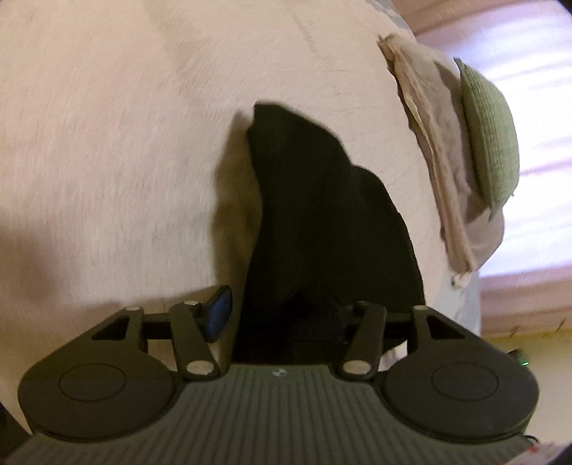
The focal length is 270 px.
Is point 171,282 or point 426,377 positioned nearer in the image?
point 426,377

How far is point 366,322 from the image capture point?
8.7 centimetres

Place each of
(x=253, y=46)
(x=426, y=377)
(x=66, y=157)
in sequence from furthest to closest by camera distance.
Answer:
(x=253, y=46) → (x=66, y=157) → (x=426, y=377)

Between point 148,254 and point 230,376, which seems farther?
point 148,254

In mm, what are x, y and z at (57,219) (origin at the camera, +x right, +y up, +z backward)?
(-117, 10, -101)

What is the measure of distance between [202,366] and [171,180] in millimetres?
120

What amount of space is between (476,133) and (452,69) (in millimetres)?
194

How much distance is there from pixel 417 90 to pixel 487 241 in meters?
0.485

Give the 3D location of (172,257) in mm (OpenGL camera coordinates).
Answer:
(-65, -10, -148)

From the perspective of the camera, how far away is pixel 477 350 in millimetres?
61

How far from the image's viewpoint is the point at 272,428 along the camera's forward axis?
4.6cm

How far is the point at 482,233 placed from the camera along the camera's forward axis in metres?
0.620

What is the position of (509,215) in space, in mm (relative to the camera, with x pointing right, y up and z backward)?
(1573, 167, -1331)

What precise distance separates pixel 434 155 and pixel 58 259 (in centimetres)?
73.7

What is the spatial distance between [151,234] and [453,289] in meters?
0.806

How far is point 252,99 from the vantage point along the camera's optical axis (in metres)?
0.203

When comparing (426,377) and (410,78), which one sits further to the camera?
(410,78)

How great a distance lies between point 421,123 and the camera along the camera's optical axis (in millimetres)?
563

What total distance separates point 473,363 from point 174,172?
0.173m

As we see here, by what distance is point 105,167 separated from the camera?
0.120 m

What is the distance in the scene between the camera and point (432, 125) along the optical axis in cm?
55.0

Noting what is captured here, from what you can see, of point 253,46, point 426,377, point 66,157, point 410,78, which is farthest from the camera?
point 410,78

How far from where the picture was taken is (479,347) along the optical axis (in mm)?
62
